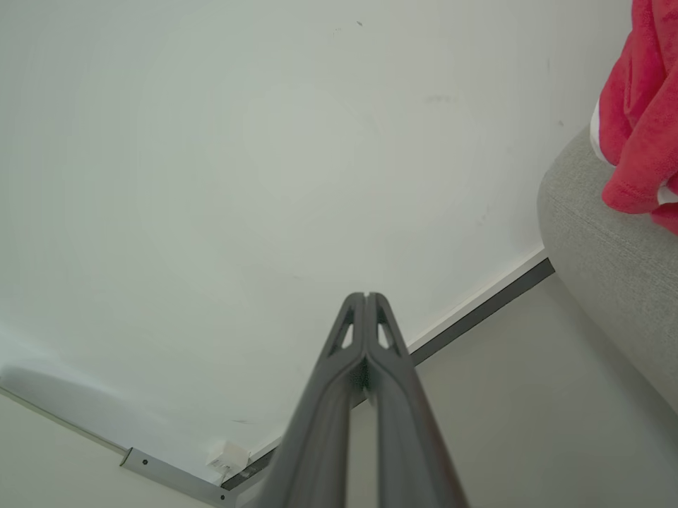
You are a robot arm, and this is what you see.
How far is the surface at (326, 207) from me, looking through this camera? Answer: 669 mm.
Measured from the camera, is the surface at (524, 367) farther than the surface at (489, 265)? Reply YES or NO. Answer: NO.
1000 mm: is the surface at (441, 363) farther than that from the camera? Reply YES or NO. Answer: NO.
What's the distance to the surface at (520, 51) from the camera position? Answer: 533 mm.
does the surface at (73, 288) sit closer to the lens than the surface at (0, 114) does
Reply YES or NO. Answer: NO.
